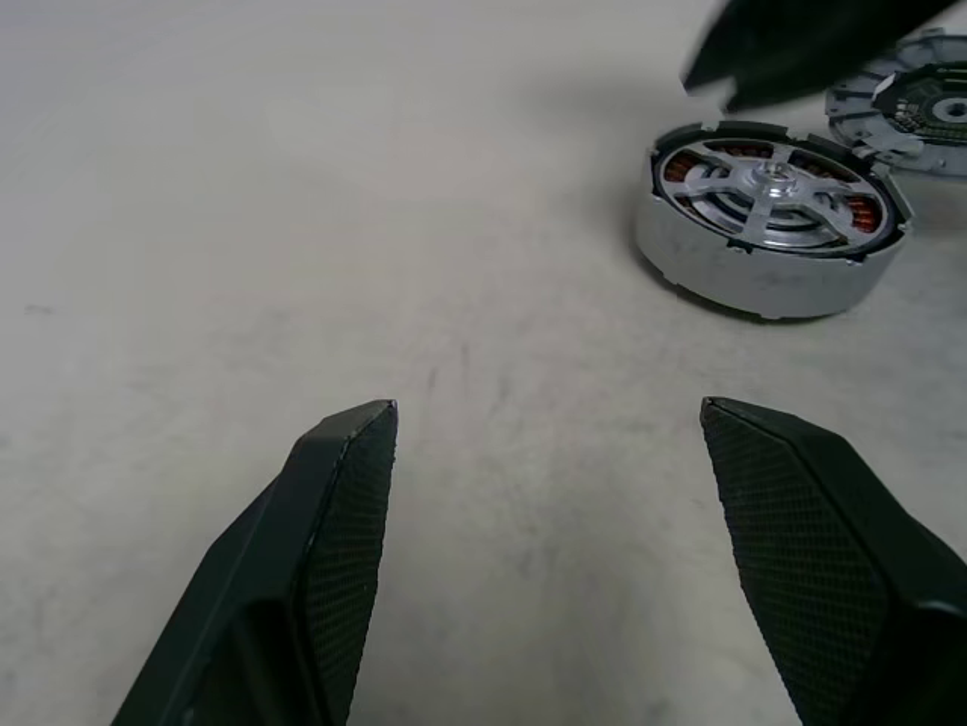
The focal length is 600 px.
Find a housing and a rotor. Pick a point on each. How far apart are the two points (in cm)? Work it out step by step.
Housing: pixel (768, 238), depth ~ 20.0 cm
Rotor: pixel (775, 179), depth ~ 21.3 cm
Offset in the image plane ~ 2.6 cm
Depth offset = 21.3 - 20.0 = 1.3 cm
Total distance = sqrt(offset in the image plane**2 + depth offset**2) = sqrt(2.6**2 + 1.3**2) = 2.9 cm
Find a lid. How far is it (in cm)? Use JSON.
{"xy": [922, 100], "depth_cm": 22.9}
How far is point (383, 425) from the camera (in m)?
0.094
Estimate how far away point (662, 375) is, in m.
0.191
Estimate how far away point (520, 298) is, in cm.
21.1
